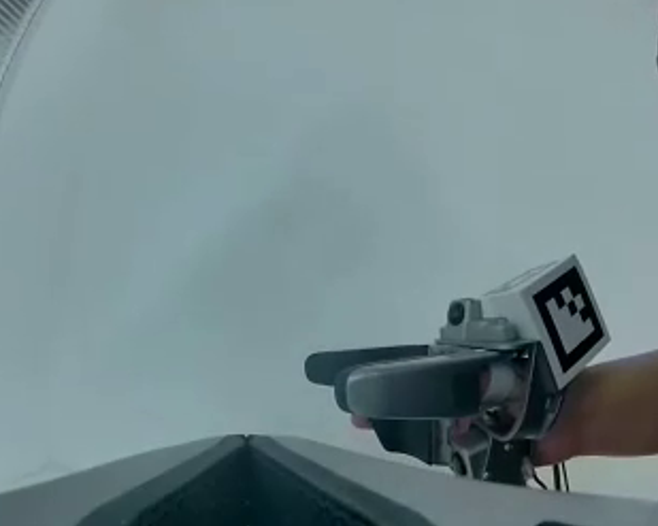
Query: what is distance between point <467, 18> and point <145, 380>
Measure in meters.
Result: 1.083
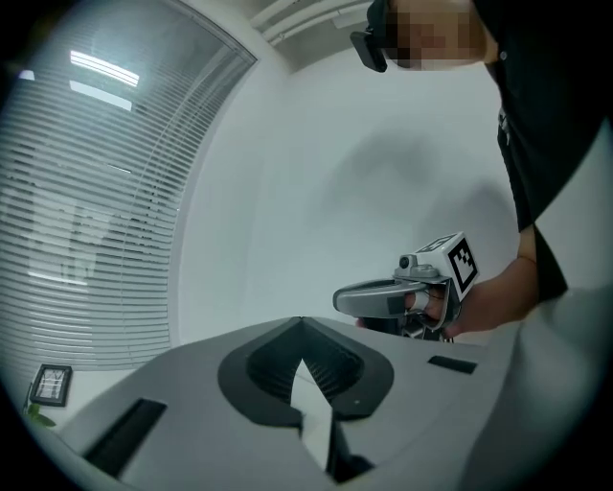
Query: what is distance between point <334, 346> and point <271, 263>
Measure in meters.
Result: 0.519
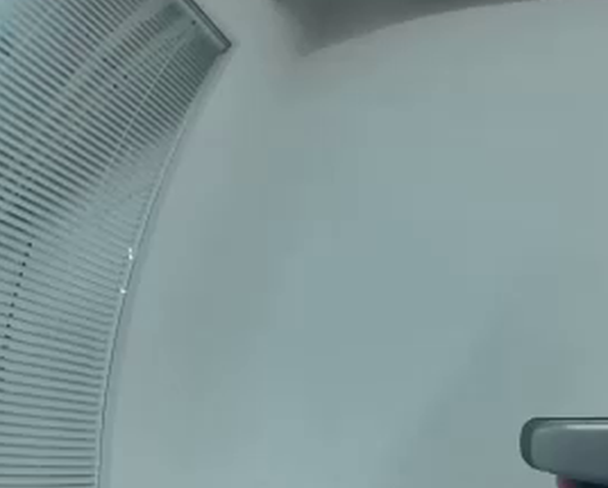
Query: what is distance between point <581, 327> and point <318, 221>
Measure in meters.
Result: 0.780
